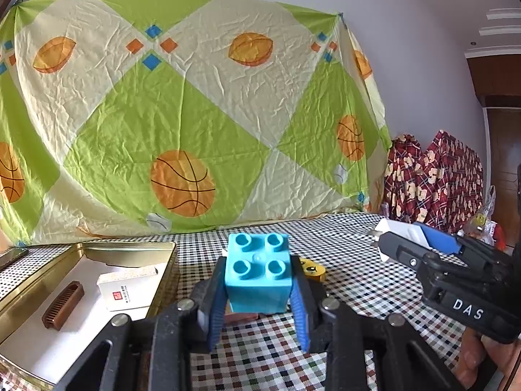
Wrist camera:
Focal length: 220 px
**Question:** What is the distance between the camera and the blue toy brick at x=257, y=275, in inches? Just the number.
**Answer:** 3.9

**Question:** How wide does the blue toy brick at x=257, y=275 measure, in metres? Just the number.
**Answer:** 0.031

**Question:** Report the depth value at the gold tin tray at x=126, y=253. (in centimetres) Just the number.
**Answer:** 32.0

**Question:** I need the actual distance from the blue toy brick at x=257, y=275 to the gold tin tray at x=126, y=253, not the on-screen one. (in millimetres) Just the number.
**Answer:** 317

